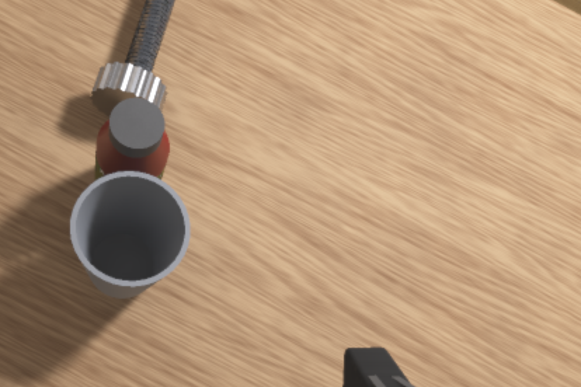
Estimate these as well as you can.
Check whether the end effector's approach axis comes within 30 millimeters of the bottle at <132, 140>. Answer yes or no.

no

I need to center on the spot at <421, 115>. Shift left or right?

right

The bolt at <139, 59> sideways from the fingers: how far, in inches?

1.2 inches left

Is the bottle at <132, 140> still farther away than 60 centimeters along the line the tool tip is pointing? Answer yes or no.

no

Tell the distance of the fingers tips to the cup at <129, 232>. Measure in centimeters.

31.8 centimeters

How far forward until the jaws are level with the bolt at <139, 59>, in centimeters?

34.6 centimeters

